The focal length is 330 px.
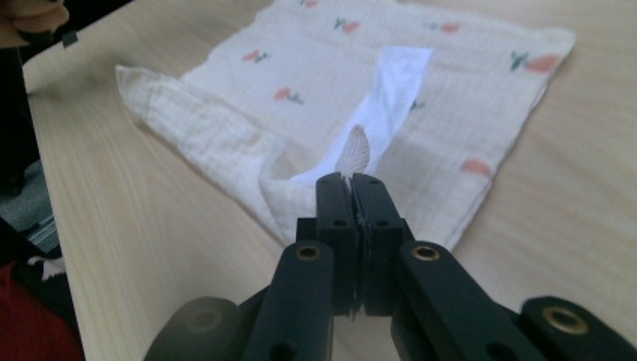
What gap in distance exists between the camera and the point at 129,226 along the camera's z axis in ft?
0.698

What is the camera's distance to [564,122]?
0.588 ft

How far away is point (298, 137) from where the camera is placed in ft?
0.725

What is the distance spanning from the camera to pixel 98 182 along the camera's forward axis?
0.811 feet

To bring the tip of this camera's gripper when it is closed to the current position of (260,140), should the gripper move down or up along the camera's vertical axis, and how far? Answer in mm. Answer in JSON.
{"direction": "up", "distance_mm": 33}

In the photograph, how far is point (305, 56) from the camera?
279 millimetres

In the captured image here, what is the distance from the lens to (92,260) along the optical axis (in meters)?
0.203

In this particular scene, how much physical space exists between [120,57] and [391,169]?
35.3 centimetres

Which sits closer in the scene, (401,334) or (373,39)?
(401,334)

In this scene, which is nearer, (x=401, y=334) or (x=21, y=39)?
(x=401, y=334)

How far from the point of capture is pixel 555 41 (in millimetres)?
218

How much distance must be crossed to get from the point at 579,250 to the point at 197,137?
8.89 inches

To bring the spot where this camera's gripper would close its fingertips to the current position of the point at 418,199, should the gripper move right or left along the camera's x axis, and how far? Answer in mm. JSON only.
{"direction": "right", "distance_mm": 44}

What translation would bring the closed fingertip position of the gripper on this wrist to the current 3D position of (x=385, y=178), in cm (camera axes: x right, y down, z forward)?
(2.9, -0.8, 7.3)

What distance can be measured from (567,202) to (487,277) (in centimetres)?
5.5

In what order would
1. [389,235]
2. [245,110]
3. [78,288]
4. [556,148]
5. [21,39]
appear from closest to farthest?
1. [389,235]
2. [556,148]
3. [78,288]
4. [245,110]
5. [21,39]

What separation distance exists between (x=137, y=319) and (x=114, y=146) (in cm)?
15.9

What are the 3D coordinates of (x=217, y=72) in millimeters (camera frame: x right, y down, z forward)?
(-92, -98, 298)

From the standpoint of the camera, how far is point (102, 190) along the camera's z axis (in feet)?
0.791

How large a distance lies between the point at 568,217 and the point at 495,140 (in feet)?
0.178

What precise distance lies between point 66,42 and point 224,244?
0.456 metres

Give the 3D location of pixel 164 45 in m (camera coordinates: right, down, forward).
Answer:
(-0.172, -0.151, 0.364)

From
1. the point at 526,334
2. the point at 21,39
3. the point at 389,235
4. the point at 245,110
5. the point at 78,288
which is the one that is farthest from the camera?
the point at 21,39

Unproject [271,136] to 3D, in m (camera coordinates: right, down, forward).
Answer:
(-0.031, -0.029, 0.219)

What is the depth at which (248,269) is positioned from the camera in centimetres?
17.3

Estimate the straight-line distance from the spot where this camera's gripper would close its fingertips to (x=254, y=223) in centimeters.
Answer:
9.2

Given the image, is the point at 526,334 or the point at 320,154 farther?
the point at 320,154
